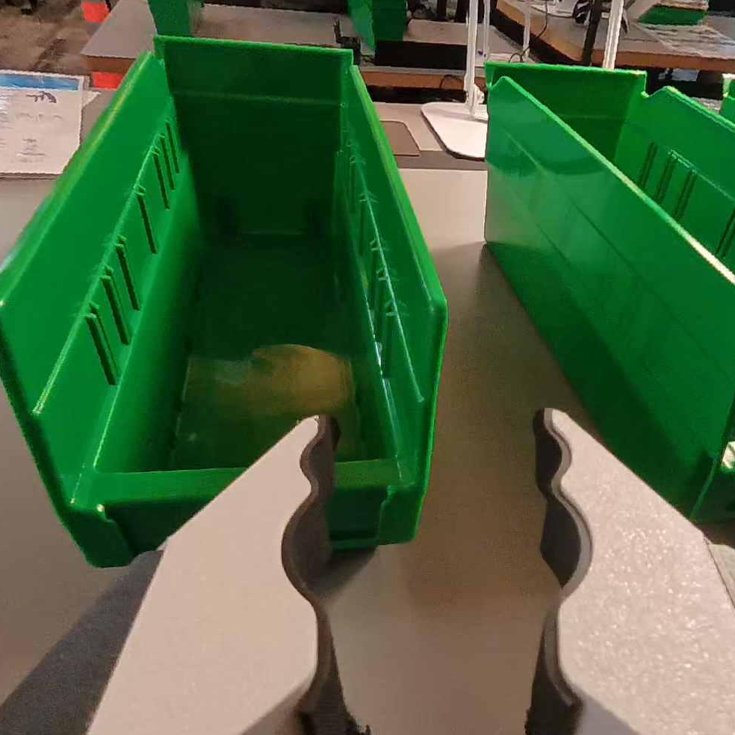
viewer distance to the spot at pixel (x=17, y=387): 15.4 cm
the spot at pixel (x=391, y=658) observed depth: 18.0 cm
which nearer the spot at pixel (x=203, y=20) or the spot at pixel (x=645, y=230): the spot at pixel (x=645, y=230)
the spot at pixel (x=567, y=219) depth: 28.9 cm
the spot at pixel (x=581, y=433) camera depth: 11.6 cm
the spot at pixel (x=715, y=37) distance to camera: 201.3 cm
